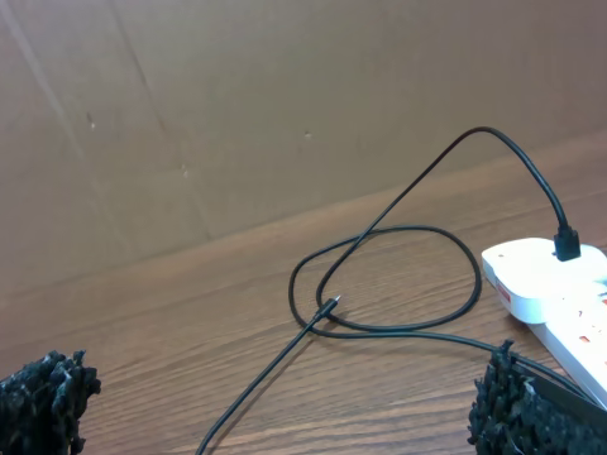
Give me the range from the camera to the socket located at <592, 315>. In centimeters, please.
28.3 centimeters.

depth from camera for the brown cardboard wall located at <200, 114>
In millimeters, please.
577 millimeters.

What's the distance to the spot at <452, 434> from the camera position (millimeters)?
266 millimeters.

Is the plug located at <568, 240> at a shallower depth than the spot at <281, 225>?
Yes.

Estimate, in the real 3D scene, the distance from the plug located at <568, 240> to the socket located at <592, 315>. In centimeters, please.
5.3 centimeters.

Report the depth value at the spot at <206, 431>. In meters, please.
0.320 meters.

